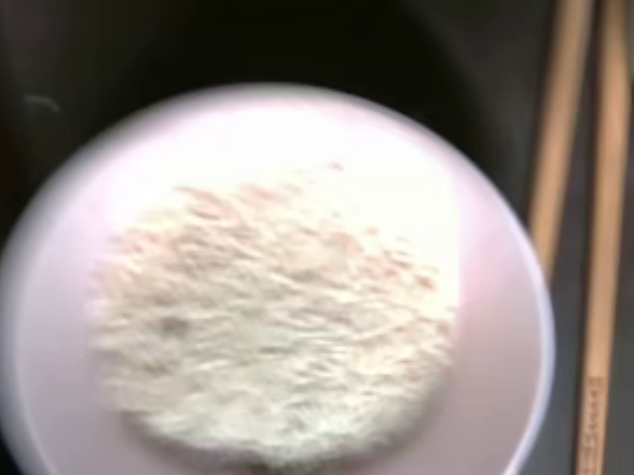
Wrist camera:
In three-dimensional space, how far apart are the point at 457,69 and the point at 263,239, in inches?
Approximately 2.6 inches.
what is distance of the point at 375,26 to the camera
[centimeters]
Approximately 19.6 centimeters.
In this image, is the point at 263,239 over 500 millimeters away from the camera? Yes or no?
No.
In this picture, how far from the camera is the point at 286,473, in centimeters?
Approximately 21.7 centimeters.
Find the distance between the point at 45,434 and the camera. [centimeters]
Approximately 17.1 centimeters.
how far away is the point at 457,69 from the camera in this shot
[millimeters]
Approximately 199 millimeters.
